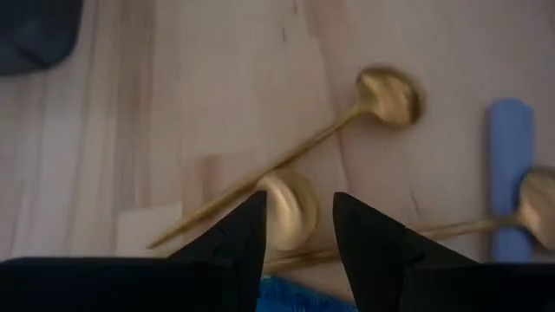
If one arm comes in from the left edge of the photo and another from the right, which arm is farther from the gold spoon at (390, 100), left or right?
left
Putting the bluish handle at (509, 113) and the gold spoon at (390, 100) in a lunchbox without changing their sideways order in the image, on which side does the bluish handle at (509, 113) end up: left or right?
right
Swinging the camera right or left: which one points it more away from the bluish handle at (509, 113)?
left
